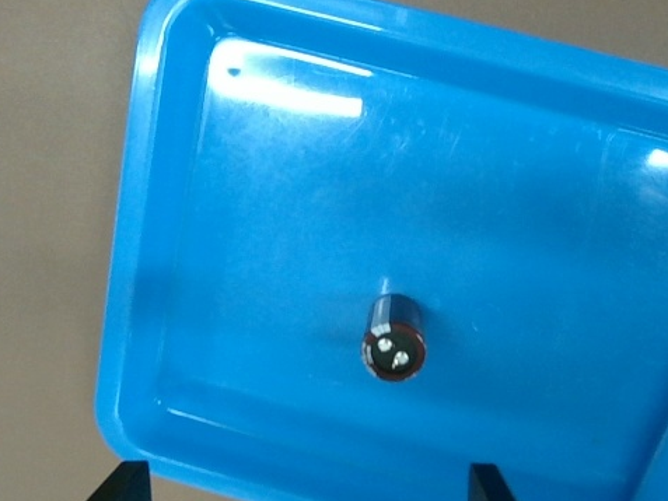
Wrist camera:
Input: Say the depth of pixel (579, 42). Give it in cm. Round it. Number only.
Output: 26
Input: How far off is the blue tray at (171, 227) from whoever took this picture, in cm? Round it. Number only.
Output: 29
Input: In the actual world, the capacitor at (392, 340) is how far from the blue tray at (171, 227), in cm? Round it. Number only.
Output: 13
